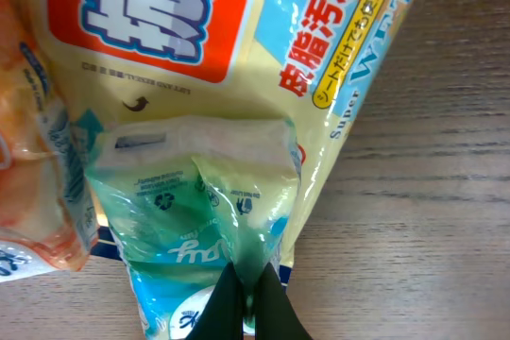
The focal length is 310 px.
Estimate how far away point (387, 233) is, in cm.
13.1
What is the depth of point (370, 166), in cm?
11.7
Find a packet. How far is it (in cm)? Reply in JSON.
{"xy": [23, 218], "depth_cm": 7.3}
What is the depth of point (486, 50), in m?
0.098
